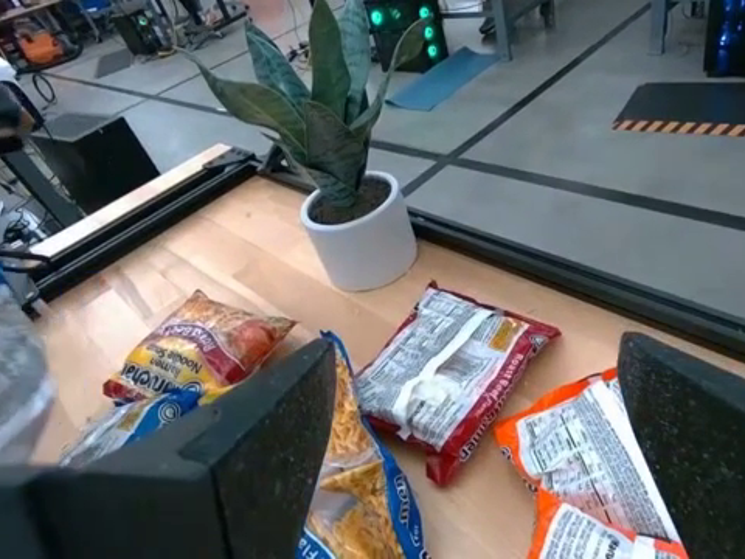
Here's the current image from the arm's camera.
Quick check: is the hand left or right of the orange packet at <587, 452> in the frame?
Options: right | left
left
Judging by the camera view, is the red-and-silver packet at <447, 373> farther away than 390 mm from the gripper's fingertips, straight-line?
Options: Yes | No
No
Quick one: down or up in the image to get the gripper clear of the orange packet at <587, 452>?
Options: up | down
up
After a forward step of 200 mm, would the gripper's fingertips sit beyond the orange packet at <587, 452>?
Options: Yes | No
Yes
